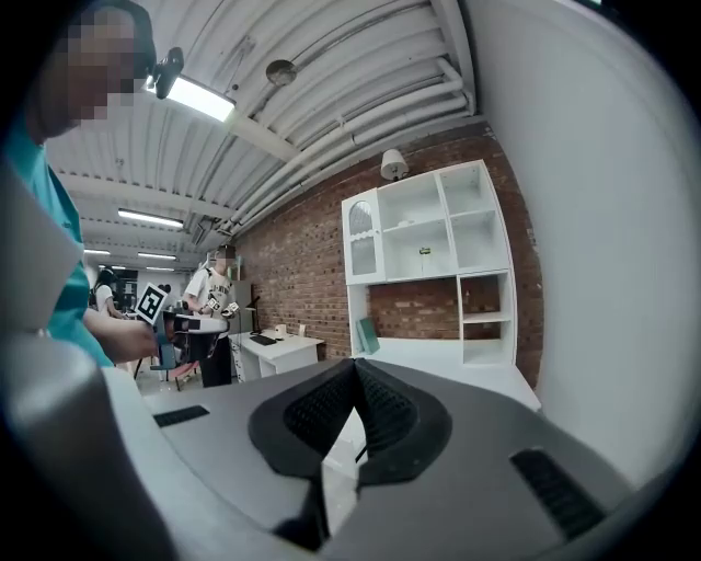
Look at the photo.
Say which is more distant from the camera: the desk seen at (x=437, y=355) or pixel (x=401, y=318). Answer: pixel (x=401, y=318)
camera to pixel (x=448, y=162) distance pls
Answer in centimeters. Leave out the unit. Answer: 107.8
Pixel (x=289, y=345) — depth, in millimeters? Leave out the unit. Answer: 1469
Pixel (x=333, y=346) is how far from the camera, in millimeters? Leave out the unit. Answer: 1600
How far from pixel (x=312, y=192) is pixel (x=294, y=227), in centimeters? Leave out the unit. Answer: 51.0
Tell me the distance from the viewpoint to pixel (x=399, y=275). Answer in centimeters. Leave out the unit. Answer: 118.2
